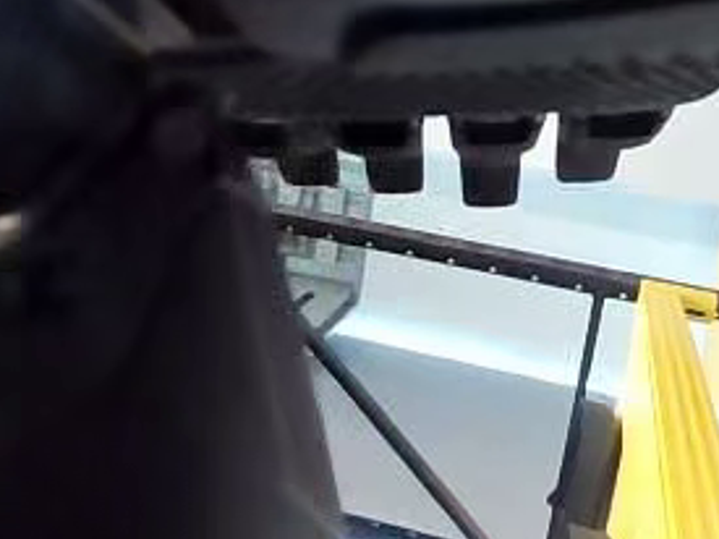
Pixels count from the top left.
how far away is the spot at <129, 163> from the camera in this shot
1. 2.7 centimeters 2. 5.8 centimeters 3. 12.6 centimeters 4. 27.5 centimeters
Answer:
2.
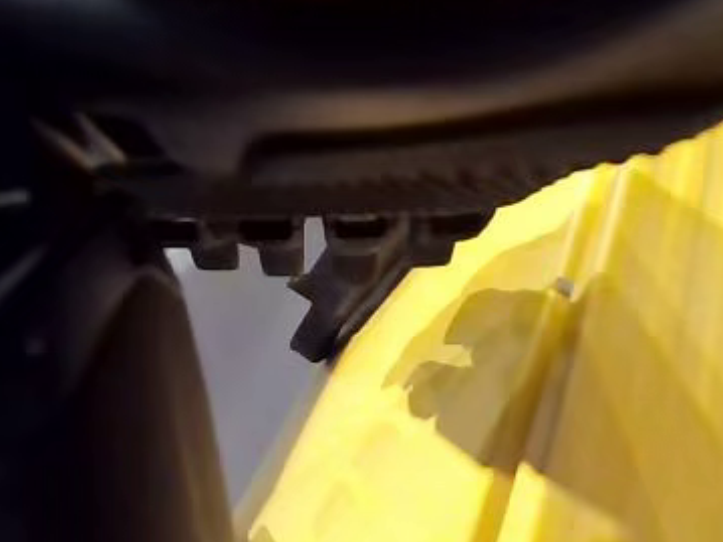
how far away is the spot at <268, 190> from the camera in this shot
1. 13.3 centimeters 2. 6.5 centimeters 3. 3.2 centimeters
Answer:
2.
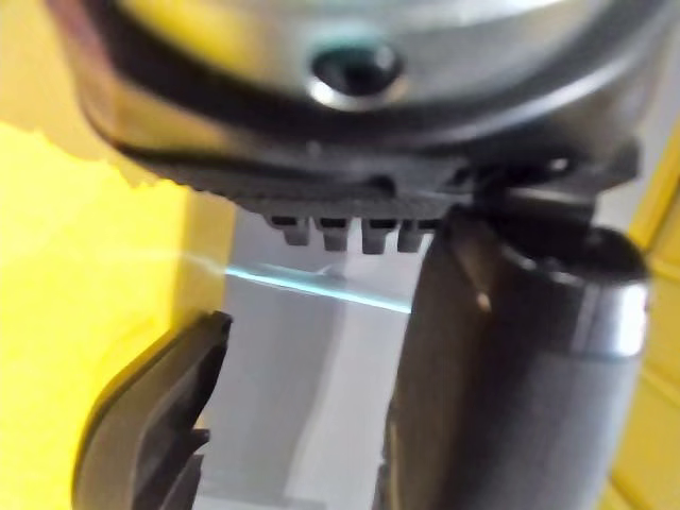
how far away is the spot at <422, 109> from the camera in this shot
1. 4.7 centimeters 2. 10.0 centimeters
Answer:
1.
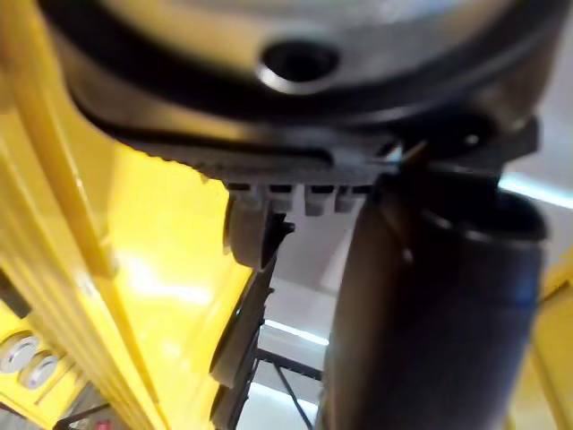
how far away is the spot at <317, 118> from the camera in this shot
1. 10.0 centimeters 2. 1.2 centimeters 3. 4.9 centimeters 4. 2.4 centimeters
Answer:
3.
